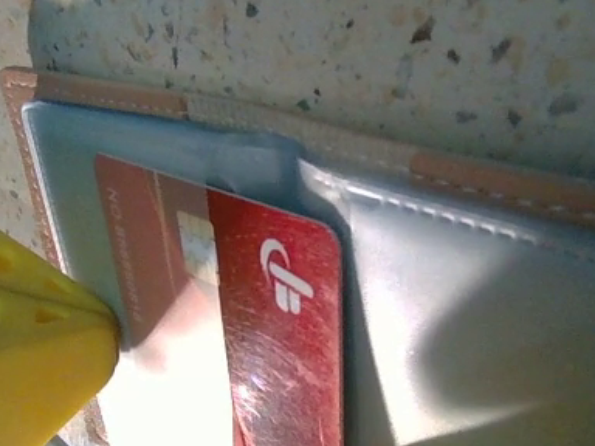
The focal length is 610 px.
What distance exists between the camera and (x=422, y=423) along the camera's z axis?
78mm

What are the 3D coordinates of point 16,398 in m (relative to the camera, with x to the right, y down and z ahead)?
(-0.049, 0.031, 0.103)

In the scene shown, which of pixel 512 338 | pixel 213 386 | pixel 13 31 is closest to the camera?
pixel 512 338

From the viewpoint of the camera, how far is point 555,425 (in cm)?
6.5

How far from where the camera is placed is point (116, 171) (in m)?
0.106

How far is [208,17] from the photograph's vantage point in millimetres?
89

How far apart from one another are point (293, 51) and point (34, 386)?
0.240ft

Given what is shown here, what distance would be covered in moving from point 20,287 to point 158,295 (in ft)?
0.093

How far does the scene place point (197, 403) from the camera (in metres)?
0.116

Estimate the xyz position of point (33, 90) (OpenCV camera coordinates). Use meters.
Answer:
(-0.055, -0.028, 0.129)

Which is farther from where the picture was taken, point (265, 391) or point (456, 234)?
point (265, 391)

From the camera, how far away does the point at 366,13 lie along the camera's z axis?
71 mm

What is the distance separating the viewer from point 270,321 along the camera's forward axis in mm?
89

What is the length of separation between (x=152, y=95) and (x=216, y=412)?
0.058 m

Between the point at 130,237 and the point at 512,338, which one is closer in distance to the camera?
the point at 512,338

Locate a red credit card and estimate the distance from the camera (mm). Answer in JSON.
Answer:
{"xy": [295, 360], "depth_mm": 88}

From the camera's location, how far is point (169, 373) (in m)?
0.119

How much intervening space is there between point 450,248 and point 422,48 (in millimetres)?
22
